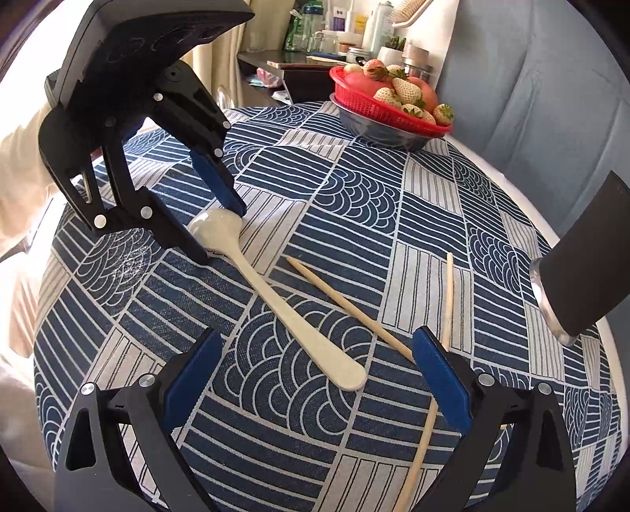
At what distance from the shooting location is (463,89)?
0.332 meters

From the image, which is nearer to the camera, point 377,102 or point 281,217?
point 281,217

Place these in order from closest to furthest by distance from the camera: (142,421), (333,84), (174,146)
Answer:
1. (142,421)
2. (174,146)
3. (333,84)

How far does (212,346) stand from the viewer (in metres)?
0.101

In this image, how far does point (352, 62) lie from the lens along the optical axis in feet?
1.463

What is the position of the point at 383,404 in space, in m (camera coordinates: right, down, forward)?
(0.037, 0.075, 0.108)

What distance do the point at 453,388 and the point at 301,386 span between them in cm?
7.3

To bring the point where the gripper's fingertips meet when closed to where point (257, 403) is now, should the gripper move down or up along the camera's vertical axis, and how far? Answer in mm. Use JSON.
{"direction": "down", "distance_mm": 32}

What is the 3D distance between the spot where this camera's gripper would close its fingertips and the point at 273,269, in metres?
0.046

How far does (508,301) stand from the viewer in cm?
16.1

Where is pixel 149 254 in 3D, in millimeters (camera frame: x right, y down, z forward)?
(-115, -5, 142)

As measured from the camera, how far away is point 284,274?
149 mm

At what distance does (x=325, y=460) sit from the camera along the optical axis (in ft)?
0.288

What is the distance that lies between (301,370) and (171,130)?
0.172 meters

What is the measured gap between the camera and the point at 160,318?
0.118m

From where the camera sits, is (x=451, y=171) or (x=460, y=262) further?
(x=451, y=171)

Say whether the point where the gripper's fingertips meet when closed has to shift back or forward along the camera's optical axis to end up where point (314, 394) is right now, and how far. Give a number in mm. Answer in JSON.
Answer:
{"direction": "back", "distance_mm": 21}

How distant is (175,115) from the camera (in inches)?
4.56

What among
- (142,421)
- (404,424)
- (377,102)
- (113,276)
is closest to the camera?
(142,421)

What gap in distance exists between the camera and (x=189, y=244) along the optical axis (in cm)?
12.9

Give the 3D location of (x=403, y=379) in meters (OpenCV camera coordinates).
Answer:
(0.050, 0.065, 0.117)

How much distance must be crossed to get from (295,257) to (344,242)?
37 millimetres

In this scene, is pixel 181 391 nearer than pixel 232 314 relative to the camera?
Yes

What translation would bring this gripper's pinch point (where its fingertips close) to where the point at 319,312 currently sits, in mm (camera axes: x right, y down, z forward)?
(2, -8, 7)

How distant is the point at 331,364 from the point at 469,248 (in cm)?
16.7

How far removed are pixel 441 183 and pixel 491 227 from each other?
0.081 meters

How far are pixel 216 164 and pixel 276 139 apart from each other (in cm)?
13.3
